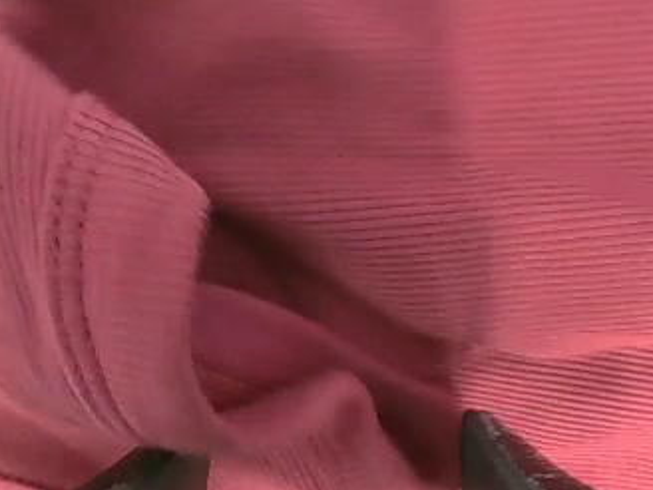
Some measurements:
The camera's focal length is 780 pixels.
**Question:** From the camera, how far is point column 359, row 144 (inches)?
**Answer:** 5.4 in

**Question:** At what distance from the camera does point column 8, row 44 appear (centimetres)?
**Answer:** 10.7 cm

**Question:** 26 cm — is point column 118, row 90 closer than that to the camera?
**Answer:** yes

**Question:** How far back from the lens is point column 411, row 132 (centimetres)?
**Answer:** 13.7 cm

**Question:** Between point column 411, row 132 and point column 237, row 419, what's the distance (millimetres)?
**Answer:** 57 mm

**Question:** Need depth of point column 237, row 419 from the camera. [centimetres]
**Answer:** 12.3 cm

